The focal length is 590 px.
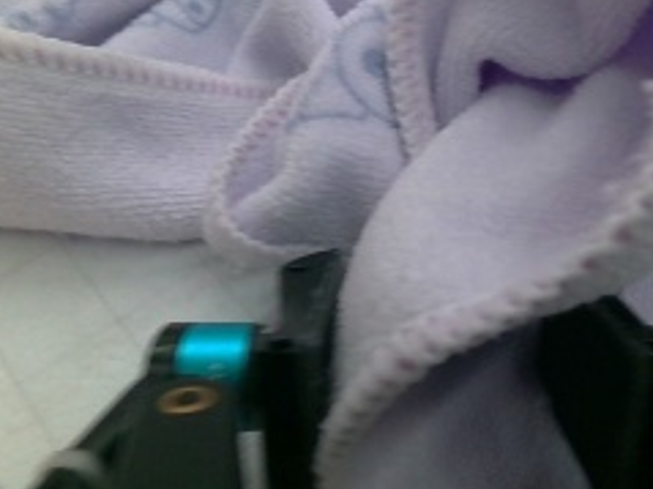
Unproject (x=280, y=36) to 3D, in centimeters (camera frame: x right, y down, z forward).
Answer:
(-0.9, -4.3, 12.7)

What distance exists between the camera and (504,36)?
8.4 cm

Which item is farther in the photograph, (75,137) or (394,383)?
(75,137)

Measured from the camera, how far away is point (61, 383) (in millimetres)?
110

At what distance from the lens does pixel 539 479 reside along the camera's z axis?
3.25 inches

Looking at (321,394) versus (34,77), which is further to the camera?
(34,77)

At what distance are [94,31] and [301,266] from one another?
89 mm

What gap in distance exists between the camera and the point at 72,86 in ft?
0.387

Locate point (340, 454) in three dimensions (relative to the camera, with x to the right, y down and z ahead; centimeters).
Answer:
(0.2, 2.6, 7.2)

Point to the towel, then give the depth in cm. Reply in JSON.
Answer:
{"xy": [12, 151], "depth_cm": 11.8}

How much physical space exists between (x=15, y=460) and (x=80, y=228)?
4.6 centimetres

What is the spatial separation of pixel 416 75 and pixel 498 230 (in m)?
0.031

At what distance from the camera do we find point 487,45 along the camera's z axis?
0.281 ft

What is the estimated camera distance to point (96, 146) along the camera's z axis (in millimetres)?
123

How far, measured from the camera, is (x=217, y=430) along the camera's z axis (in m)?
0.063

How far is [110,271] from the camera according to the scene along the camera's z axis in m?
0.122

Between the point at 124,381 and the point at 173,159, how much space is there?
46 mm

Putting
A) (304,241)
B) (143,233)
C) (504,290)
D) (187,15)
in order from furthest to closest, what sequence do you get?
1. (187,15)
2. (143,233)
3. (304,241)
4. (504,290)
